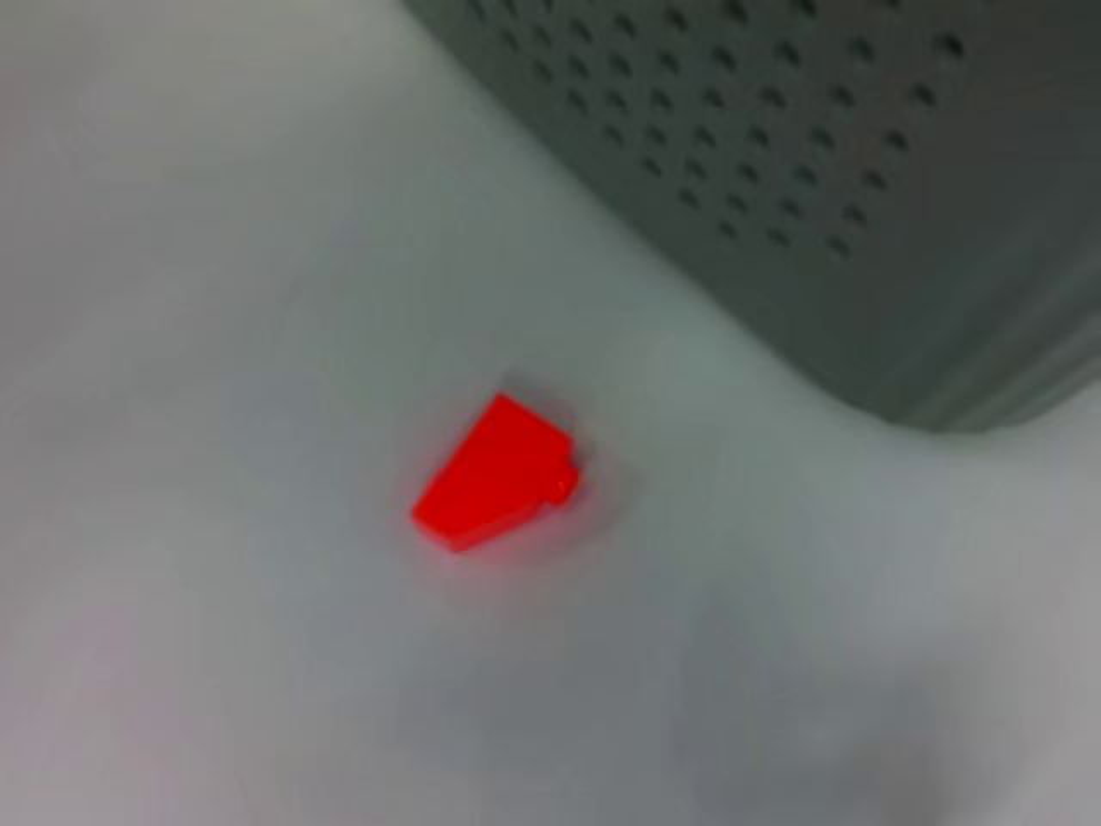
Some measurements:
Q: Mirror this picture across its horizontal midline: is the storage bin at pixel 824,155 now right or left of centre?
A: right
Q: If this photo were printed on thin paper and viewed from the back against a light, which side would the storage bin at pixel 824,155 be on, left or right?
A: left
